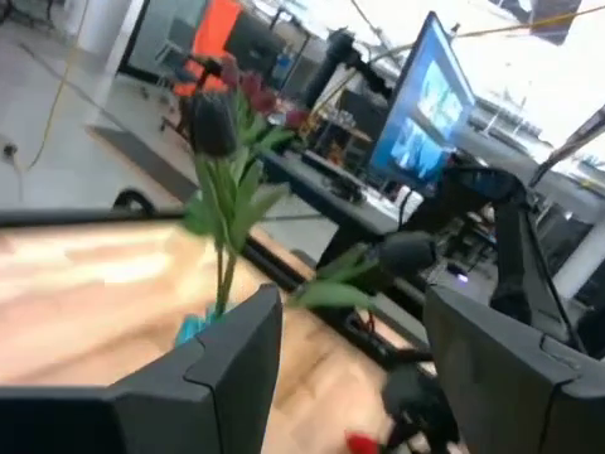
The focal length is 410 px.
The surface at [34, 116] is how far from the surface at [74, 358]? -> About 342 cm.
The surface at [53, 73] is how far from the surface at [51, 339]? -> About 489 cm.
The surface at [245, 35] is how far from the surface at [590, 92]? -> About 361 cm.
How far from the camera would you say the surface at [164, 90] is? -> It's 605 cm away.
